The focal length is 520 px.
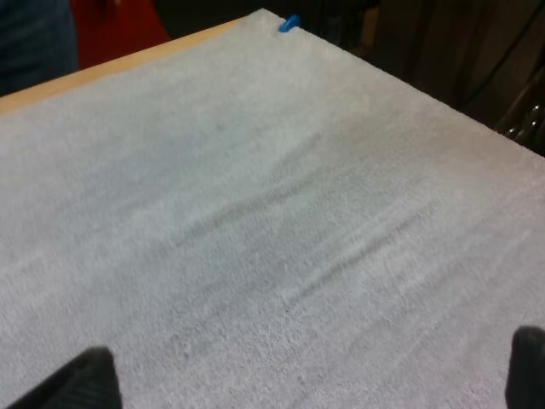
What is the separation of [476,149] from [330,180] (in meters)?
0.206

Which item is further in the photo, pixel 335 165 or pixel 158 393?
pixel 335 165

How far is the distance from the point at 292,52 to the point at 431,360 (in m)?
0.537

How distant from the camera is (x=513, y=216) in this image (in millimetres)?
578

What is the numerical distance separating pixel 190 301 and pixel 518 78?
145.3 centimetres

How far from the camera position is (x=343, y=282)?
493 mm

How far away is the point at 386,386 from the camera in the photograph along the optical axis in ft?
1.382

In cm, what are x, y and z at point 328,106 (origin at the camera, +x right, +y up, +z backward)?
(6.1, 14.6, -70.9)

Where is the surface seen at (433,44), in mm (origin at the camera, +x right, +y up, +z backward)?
(503, 569, -1761)

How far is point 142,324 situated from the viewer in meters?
0.439

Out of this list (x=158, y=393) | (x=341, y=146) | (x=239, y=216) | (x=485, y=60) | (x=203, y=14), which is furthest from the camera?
(x=485, y=60)

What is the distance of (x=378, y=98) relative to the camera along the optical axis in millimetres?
735

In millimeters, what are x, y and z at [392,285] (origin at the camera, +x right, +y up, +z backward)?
(104, -68, -495)

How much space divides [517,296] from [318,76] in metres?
0.425

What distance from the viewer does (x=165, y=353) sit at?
1.384 feet

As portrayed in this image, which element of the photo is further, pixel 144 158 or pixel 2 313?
pixel 144 158

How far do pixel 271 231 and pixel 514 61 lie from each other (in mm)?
1327

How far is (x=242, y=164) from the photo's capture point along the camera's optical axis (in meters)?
0.607

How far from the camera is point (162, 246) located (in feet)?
1.656

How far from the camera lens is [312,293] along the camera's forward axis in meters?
0.481

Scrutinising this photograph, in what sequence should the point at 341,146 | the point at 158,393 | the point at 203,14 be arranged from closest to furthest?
the point at 158,393 < the point at 341,146 < the point at 203,14

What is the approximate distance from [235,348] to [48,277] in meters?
0.180

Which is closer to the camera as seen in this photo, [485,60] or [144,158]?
[144,158]
